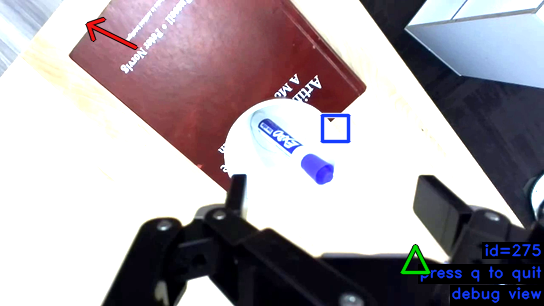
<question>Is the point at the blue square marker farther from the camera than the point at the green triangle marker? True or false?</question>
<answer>True.</answer>
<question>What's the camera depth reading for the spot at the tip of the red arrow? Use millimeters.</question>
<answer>341</answer>
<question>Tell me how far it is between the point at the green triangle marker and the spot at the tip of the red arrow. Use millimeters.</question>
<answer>389</answer>
